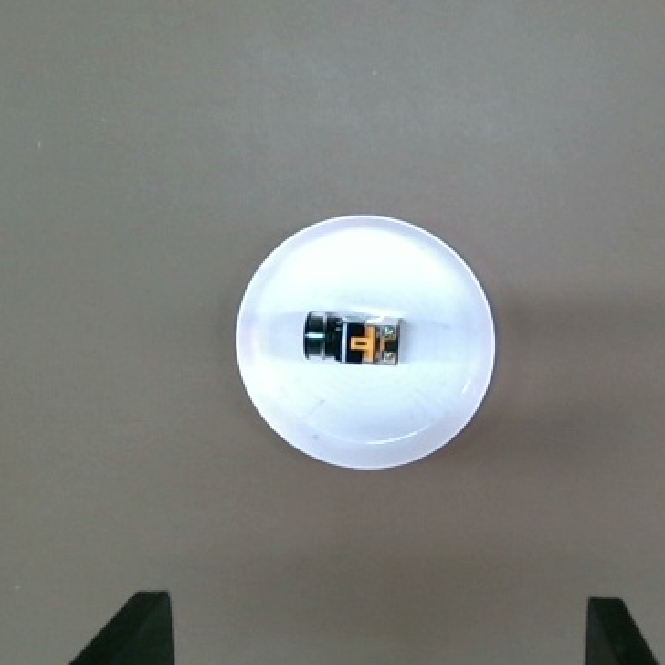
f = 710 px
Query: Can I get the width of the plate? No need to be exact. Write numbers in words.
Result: nineteen centimetres
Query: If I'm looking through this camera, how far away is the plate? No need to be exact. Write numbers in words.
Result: fifty-four centimetres
